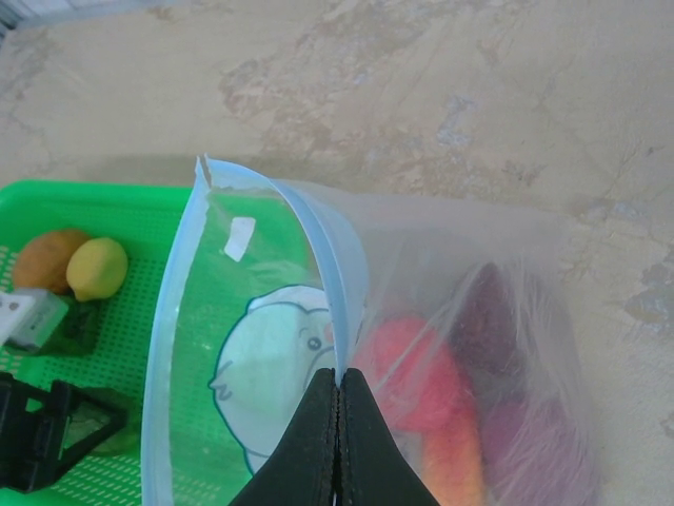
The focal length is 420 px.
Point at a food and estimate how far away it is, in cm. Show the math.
Location: (97, 268)
Endpoints: (93, 240), (101, 298)
Span in pixels = sqrt((101 - 93)^2 + (298 - 240)^2) = 59 px
True span: about 6.2 cm
Depth = focal length * true span / span in pixels = 420 * 6.2 / 59 = 44.1 cm
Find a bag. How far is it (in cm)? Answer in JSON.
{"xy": [434, 295], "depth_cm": 34.8}
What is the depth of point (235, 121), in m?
0.48
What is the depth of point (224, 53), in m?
0.52
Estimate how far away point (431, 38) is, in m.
0.43
